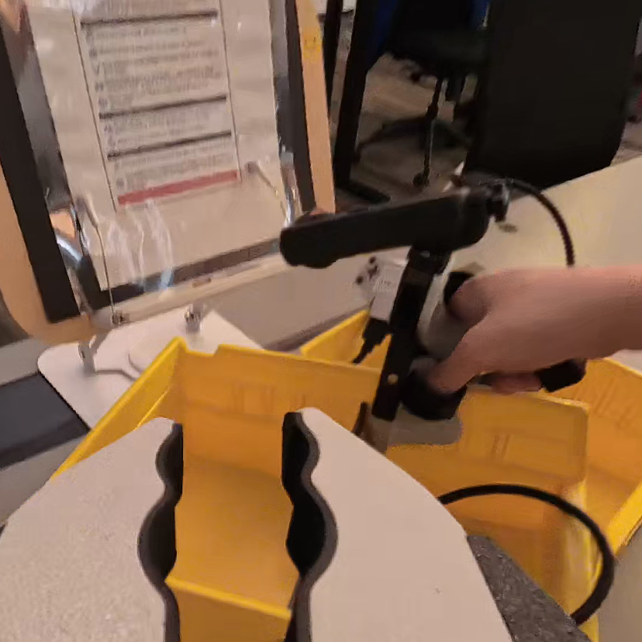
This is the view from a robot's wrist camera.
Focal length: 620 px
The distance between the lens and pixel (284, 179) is 62.5 centimetres.
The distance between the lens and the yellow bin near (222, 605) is 26.0 centimetres.
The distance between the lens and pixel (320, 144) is 65.1 centimetres.
